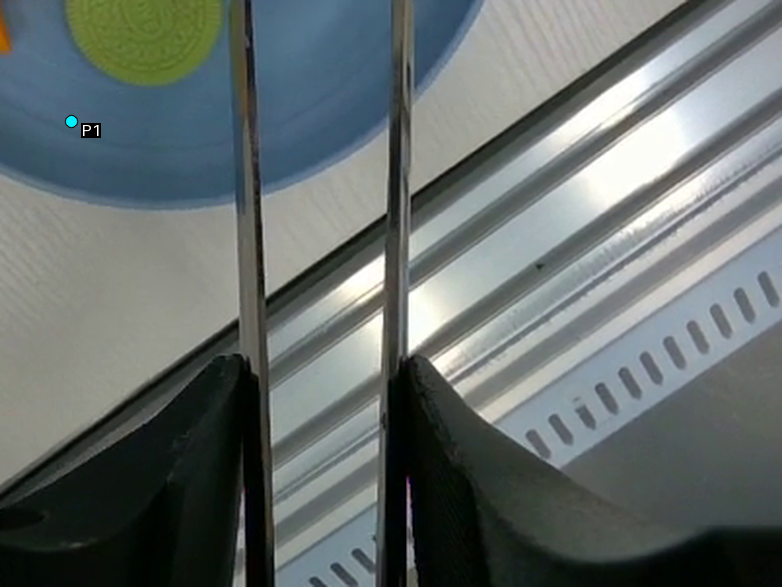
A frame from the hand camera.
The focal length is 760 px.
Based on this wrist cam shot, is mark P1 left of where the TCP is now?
Yes.
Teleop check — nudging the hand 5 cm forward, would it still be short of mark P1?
Yes.
